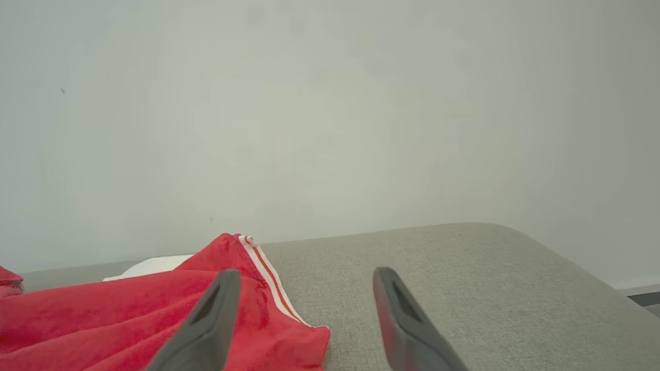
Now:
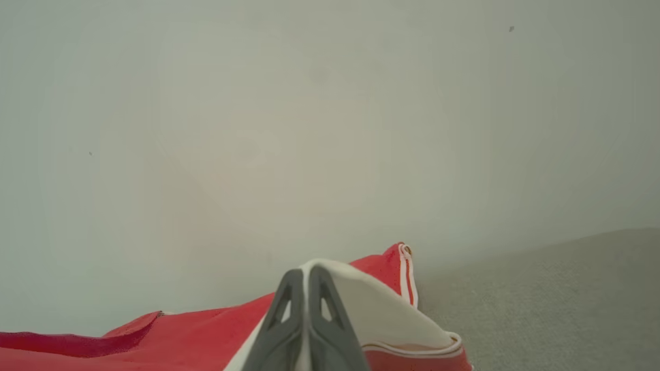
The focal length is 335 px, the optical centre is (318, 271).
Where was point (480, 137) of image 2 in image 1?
[393, 131]
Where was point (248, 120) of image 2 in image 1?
[217, 78]
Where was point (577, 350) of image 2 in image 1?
[433, 256]
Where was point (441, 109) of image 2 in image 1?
[368, 104]
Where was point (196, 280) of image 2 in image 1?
[142, 214]
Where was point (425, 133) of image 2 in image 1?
[355, 119]
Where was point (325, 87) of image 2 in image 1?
[285, 67]
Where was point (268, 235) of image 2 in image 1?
[218, 182]
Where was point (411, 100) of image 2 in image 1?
[348, 92]
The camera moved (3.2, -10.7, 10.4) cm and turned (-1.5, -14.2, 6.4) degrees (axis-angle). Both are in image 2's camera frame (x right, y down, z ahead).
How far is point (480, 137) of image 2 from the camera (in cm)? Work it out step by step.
Match in image 1: (393, 131)
Lens distortion: small
Without the rotation = (393, 131) rotated by (1.5, 14.2, -6.4) degrees = (470, 95)
Parallax in y = 95 - 137 = -42 px
Pixels from centre = 95 - 271 = -176 px
Depth = (focal length * move down - pixels from centre * move ahead) / parallax = (335 * (-10.7) - (-176) * 10.4) / (-42) = (-3584.5 - (-1830.4)) / (-42) = -1754.1 / (-42) = 41.8 cm
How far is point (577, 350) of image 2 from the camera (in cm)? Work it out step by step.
Match in image 1: (433, 256)
Lens distortion: small
Without the rotation = (433, 256) rotated by (1.5, 14.2, -6.4) degrees = (534, 225)
Parallax in y = 225 - 350 = -125 px
Pixels from centre = 225 - 271 = -46 px
Depth = (focal length * move down - pixels from centre * move ahead) / parallax = (335 * (-10.7) - (-46) * 10.4) / (-125) = (-3584.5 - (-478.4)) / (-125) = -3106.1 / (-125) = 24.8 cm
